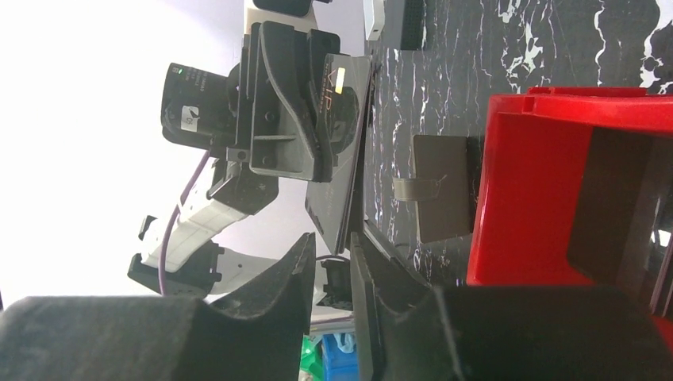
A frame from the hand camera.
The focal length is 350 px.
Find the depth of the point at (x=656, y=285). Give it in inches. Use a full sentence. In camera coordinates, the point at (x=656, y=285) has a depth of 6.5 inches.
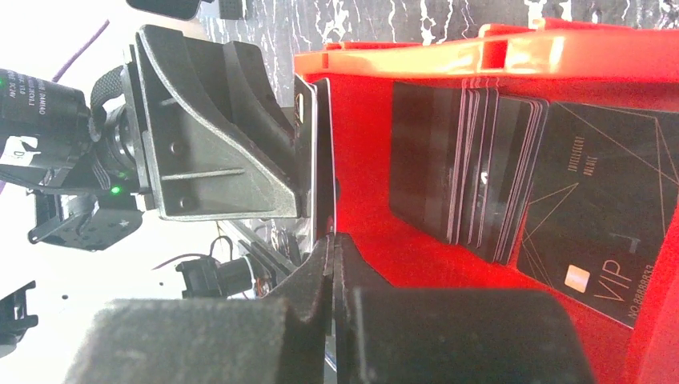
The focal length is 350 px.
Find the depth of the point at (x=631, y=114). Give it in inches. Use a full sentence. In camera coordinates, the point at (x=631, y=114) has a depth of 5.0 inches.
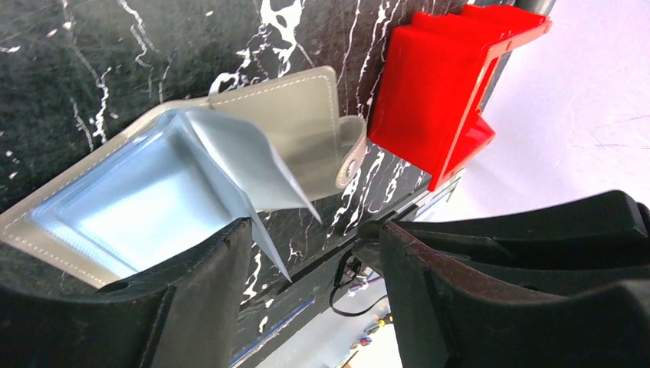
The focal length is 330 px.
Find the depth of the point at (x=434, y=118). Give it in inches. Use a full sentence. In camera coordinates, the point at (x=434, y=118) has a depth of 9.9 inches.
